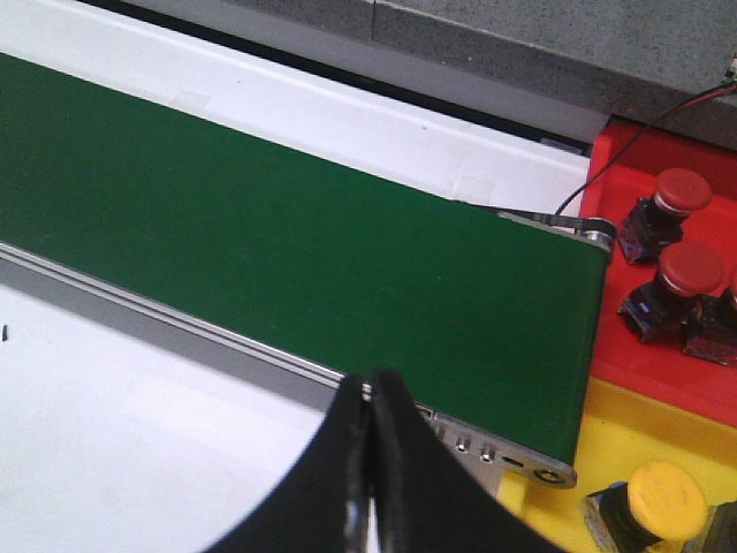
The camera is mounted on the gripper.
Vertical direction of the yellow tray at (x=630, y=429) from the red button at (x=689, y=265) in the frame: down
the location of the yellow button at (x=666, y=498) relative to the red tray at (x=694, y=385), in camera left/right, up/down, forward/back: 0.081 m left, 0.031 m down and 0.116 m back
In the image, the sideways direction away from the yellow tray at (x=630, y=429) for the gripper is left.
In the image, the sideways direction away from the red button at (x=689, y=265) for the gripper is left.
